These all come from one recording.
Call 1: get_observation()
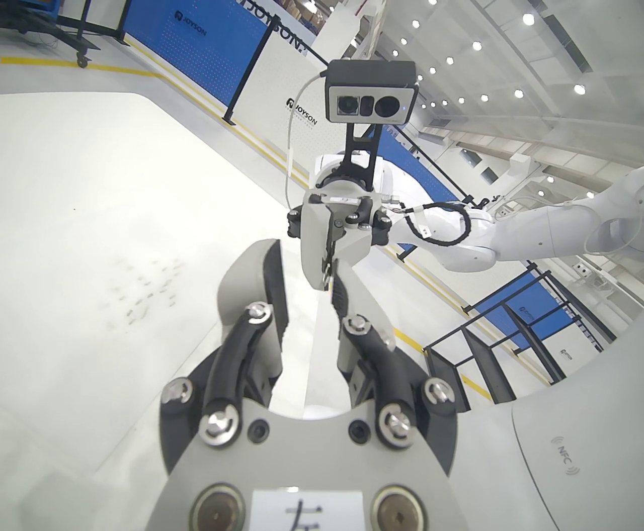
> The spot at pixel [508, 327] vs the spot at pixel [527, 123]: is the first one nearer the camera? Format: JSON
{"result": true}
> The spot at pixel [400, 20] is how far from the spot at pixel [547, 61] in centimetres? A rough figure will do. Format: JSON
{"result_cm": 313}
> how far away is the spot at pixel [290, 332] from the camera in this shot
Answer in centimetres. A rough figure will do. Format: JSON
{"result_cm": 38}
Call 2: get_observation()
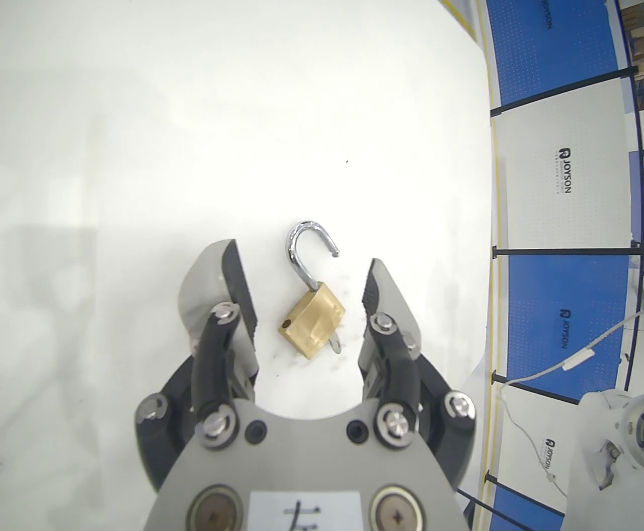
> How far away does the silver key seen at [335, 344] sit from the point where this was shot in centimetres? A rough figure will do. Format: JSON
{"result_cm": 19}
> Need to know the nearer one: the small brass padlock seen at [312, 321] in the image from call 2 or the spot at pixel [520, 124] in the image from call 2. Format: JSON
{"result": "small brass padlock seen at [312, 321] in the image from call 2"}
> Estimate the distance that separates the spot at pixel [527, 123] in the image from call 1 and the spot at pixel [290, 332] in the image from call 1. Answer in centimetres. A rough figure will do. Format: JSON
{"result_cm": 739}
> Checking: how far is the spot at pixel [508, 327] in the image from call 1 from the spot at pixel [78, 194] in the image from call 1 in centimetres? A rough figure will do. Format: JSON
{"result_cm": 544}
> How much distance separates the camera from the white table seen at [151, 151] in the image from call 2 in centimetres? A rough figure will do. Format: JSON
{"result_cm": 11}
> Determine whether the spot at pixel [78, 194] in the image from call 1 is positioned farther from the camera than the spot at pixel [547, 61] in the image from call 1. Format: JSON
{"result": false}
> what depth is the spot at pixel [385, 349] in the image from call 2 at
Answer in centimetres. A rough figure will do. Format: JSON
{"result_cm": 8}
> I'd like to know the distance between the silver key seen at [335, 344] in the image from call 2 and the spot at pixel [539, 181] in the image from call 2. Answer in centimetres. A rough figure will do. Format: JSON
{"result_cm": 304}
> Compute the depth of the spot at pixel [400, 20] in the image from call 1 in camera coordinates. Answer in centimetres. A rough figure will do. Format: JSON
{"result_cm": 491}
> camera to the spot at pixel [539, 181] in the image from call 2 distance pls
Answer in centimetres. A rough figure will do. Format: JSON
{"result_cm": 216}
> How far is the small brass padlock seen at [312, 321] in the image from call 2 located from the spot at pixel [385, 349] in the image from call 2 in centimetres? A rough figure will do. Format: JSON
{"result_cm": 9}
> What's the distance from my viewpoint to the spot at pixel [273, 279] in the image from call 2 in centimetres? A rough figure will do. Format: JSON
{"result_cm": 16}
